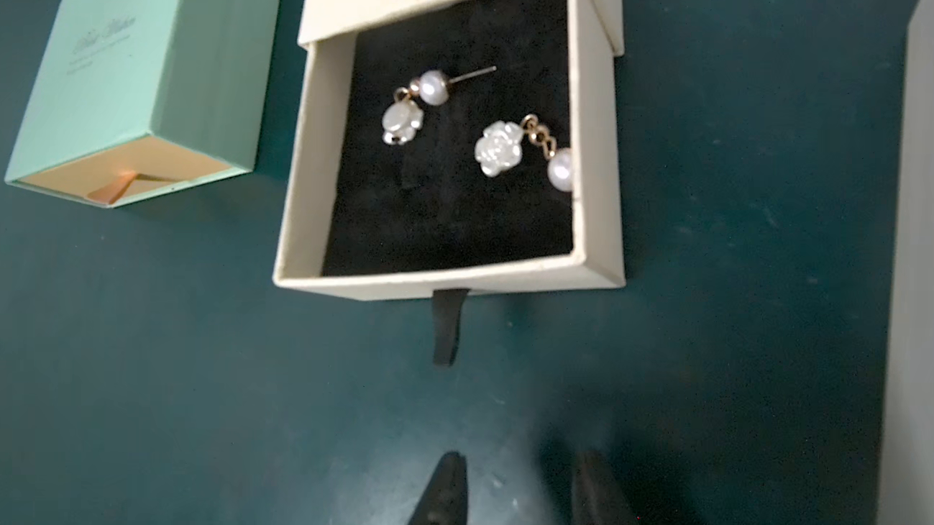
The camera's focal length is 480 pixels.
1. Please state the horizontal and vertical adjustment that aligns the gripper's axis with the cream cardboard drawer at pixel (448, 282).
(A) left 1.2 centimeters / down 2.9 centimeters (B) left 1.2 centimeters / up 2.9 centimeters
B
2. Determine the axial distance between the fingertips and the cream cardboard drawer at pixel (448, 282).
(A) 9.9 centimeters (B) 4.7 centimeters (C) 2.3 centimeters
C
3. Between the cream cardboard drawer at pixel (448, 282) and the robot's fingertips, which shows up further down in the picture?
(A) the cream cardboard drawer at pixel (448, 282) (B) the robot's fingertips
B
